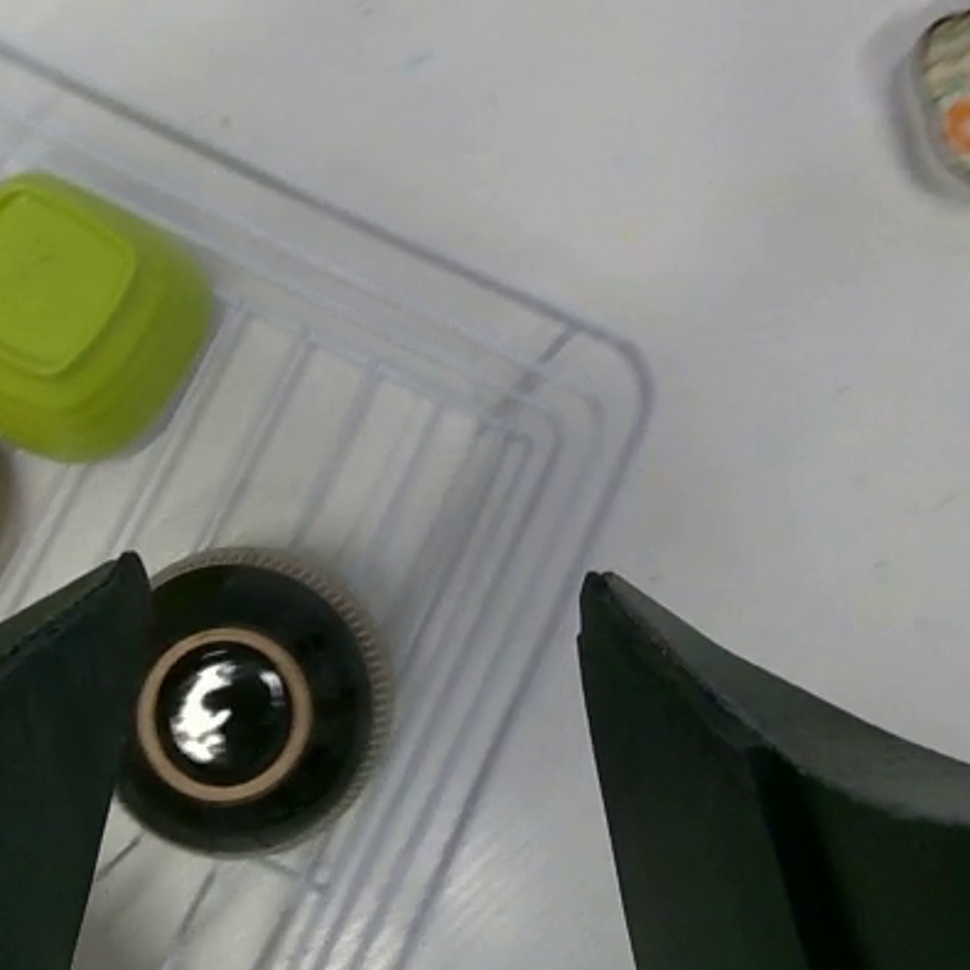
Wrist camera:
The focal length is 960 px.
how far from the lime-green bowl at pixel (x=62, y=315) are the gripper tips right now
The fingertips are 22.7 cm from the lime-green bowl at pixel (x=62, y=315).

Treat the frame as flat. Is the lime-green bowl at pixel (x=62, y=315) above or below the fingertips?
The lime-green bowl at pixel (x=62, y=315) appears above the fingertips in the frame.

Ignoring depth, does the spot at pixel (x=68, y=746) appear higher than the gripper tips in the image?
No.

